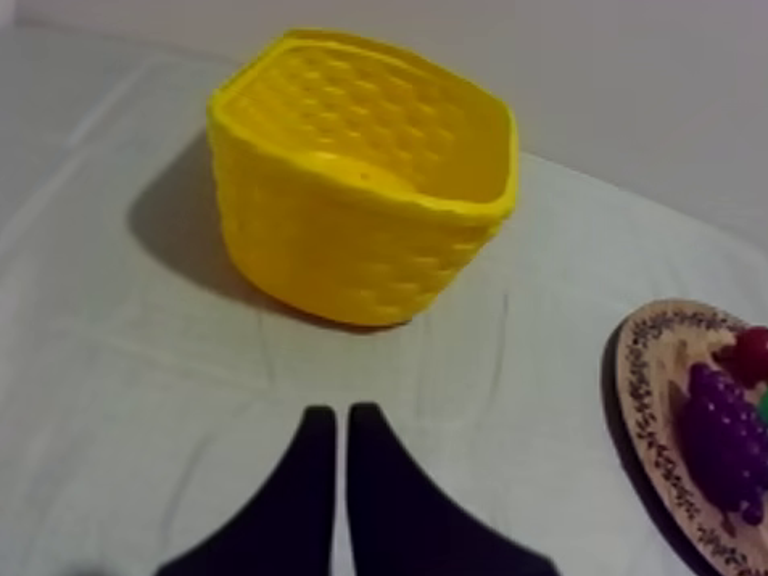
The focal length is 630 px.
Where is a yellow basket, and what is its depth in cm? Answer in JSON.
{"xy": [366, 144], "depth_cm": 53.9}
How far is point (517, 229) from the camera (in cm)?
55.8
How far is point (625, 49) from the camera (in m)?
0.591
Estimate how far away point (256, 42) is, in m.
0.633
